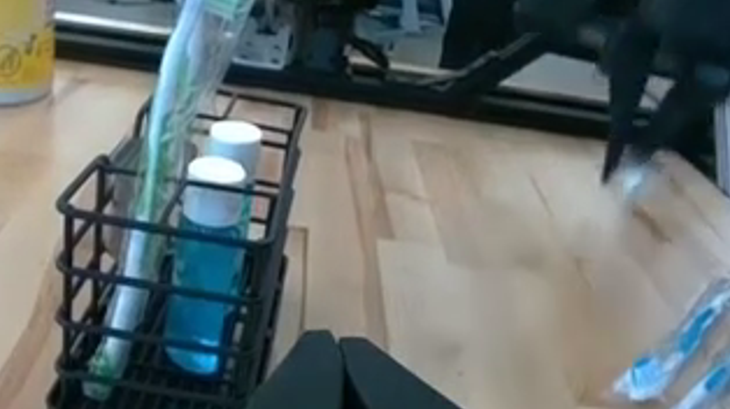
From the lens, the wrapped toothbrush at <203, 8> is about 24.0 cm away.
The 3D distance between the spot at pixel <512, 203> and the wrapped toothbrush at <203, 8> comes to 39.6 cm.
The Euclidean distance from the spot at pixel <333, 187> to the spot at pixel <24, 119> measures 24.3 cm.
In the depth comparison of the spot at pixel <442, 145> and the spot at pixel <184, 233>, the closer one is the spot at pixel <184, 233>.
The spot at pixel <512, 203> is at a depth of 59.6 cm.
